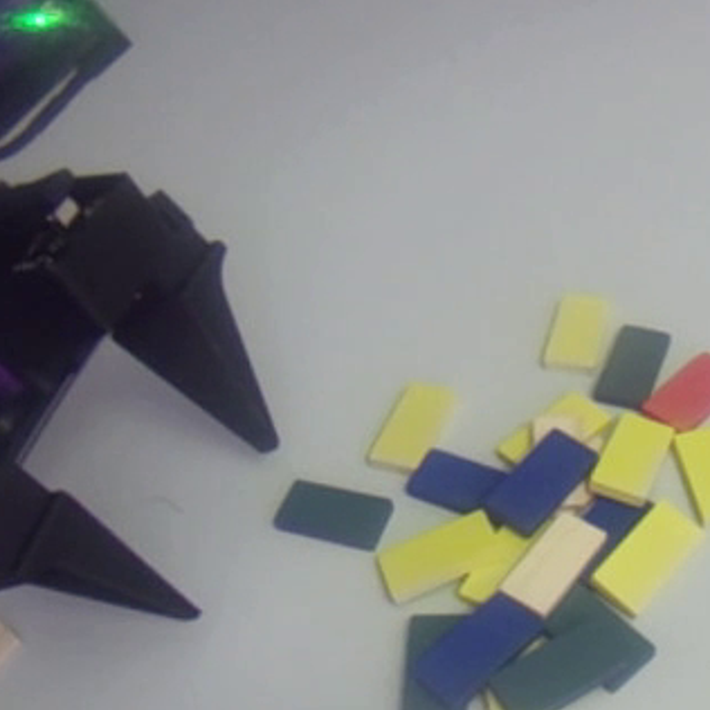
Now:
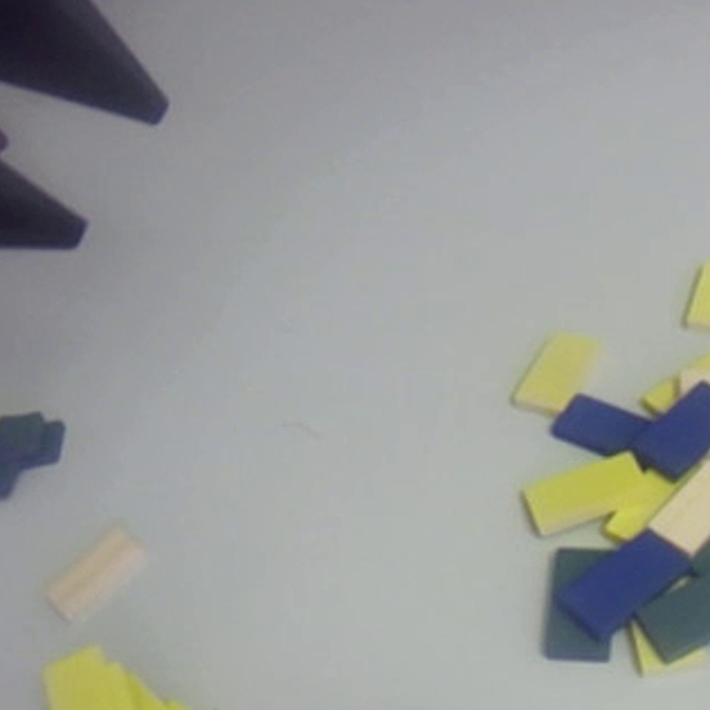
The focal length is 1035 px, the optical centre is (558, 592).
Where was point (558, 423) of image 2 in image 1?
[412, 481]
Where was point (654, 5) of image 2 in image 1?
[523, 16]
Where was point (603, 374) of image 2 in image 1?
[457, 425]
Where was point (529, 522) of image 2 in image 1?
[383, 589]
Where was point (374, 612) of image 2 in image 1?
[236, 691]
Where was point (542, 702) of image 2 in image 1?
out of view
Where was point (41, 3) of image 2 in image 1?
moved
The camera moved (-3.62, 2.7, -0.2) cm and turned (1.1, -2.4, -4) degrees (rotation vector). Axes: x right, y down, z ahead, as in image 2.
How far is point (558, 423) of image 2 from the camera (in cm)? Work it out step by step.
Match in image 1: (412, 481)
Lens distortion: small
Corrected for the turn = (412, 481) rotated by (-1.1, 2.4, 4) degrees = (464, 493)
Disparity in x = 464 − 558 = -94 px
Pixels from centre = 464 − 558 = -94 px
Depth = (focal length × move right − pixels from centre × move ahead) ÷ disparity = (1035 × (-3.62) − (-94) × (-0.2)) ÷ (-94) = (-3746.7 − 18.8) ÷ (-94) = -3765.5 ÷ (-94) = 40.1 cm
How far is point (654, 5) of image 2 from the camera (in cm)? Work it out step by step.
Match in image 1: (523, 16)
Lens distortion: too large to triangulate
Estimated depth ≈ 61.0 cm
